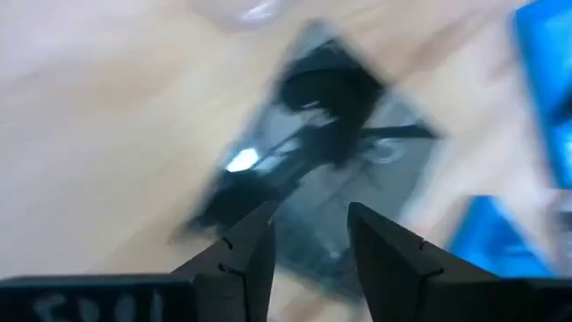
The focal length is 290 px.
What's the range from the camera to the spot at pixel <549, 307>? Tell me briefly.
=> Depth: 1.4 inches.
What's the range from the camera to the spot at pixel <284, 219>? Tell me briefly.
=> Depth: 6.4 inches.
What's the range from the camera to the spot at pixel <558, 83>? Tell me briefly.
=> Depth: 9.9 inches.
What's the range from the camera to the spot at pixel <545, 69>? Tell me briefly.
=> Depth: 9.6 inches.
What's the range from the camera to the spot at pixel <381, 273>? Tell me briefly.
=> Depth: 3.1 inches.
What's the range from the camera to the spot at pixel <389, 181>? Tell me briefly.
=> Depth: 7.5 inches.
